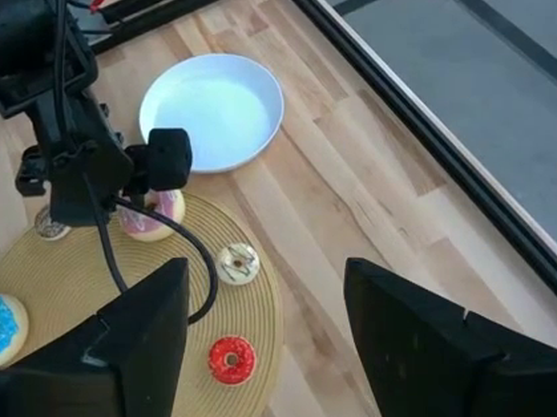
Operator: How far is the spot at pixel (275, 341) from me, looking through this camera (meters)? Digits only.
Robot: 0.460
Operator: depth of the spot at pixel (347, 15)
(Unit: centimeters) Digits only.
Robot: 188.7
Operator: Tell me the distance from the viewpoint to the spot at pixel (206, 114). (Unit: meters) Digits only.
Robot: 0.597
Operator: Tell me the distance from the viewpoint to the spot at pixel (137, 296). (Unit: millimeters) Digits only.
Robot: 80
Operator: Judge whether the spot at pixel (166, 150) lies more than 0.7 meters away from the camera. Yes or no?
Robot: no
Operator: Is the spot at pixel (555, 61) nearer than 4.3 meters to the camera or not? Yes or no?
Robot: yes
